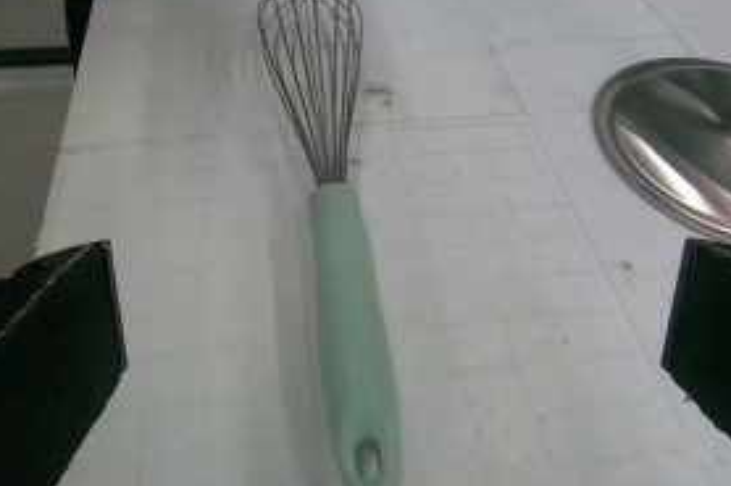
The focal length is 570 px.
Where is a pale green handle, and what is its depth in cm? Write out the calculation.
Position in the image: (356, 363)
Edge pixels: (320, 355), (387, 345)
Size in the image = sqrt((387 - 320)^2 + (355 - 345)^2) = 68 px
Real size ≈ 2.5 cm
Distance = focal length * real size / size in the image = 570 * 2.5 / 68 = 21.0 cm
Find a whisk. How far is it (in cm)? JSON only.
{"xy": [308, 14], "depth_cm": 37.1}
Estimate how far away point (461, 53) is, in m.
0.349
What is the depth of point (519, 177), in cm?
28.6
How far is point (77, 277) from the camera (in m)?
0.078
